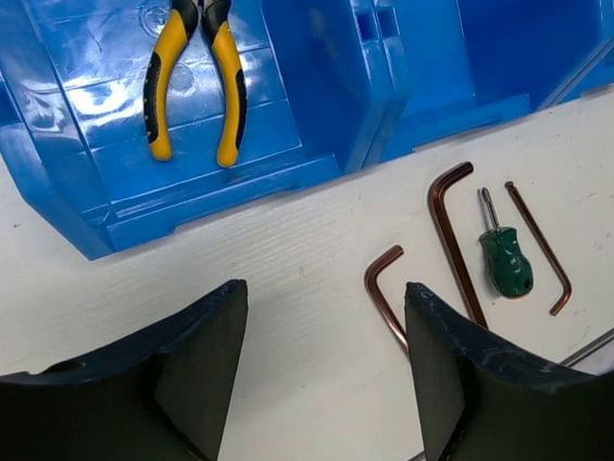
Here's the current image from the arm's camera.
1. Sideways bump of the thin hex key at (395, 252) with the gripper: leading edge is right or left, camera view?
right
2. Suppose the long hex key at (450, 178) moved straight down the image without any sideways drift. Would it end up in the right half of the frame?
yes
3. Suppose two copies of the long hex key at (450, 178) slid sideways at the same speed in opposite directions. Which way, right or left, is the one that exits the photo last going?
left
